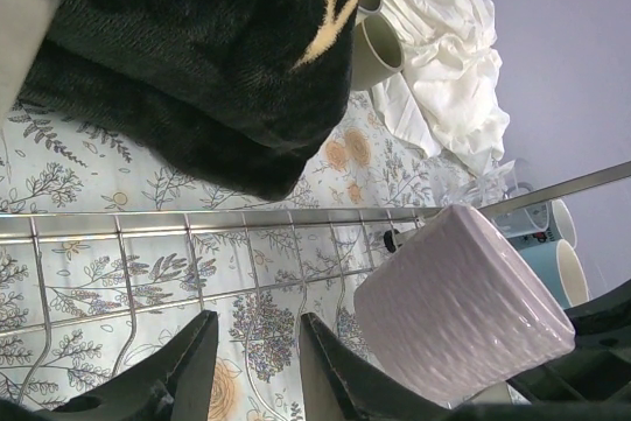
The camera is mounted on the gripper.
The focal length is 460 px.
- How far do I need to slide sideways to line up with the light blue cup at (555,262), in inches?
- Right: 11.5 in
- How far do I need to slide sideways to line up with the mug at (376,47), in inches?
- Right: 4.6 in
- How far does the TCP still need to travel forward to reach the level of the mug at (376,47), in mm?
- 371 mm
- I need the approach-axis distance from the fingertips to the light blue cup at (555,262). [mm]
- 204 mm
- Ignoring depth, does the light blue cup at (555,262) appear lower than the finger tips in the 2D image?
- No
